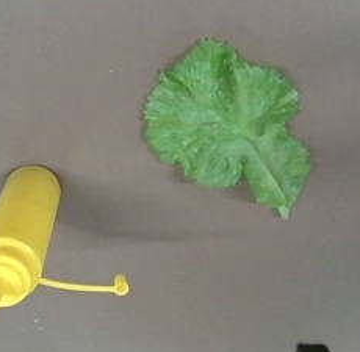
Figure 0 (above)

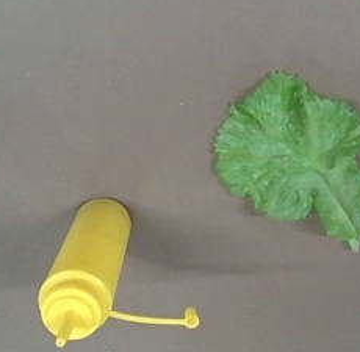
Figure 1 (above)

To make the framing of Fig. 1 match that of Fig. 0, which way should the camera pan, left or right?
right
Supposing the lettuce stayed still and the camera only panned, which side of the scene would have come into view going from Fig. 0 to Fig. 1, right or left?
left
